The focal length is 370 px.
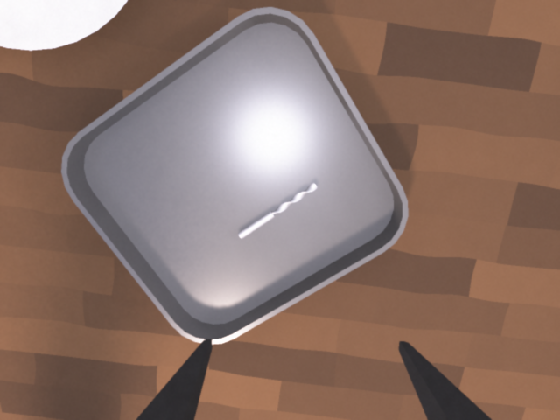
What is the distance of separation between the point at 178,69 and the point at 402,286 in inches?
10.95

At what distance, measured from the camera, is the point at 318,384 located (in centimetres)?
39.0

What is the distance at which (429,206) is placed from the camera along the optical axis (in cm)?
34.2

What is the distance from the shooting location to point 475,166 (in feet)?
1.092

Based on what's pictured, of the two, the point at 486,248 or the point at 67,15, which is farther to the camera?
the point at 486,248

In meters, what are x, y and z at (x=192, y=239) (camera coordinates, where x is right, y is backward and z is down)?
(-0.082, -0.350, 0.027)

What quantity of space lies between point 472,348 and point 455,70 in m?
0.268

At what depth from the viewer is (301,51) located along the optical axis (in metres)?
0.309

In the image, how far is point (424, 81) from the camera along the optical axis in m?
0.316

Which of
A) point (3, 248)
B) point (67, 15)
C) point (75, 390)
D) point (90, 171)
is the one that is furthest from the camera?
point (75, 390)

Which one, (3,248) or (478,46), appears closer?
(478,46)

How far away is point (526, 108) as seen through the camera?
0.320 m

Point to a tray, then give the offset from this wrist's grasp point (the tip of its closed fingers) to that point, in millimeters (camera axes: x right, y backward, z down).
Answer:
(233, 171), offset (-51, -192, -85)

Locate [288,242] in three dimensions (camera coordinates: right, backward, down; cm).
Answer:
(0.8, -35.0, 3.1)

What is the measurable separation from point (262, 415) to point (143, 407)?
0.127 meters

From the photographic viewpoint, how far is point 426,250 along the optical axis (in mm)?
353

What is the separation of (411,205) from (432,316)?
11.6 centimetres

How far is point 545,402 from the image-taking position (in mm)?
391
